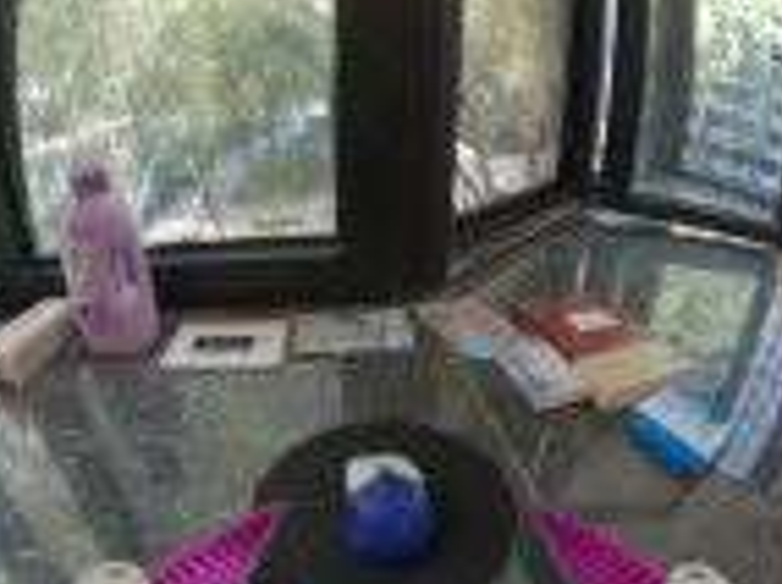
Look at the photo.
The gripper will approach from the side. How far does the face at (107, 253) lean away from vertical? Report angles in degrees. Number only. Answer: 1
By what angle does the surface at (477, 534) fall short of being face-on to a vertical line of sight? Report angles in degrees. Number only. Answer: 0
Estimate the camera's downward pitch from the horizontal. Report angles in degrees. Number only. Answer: 26
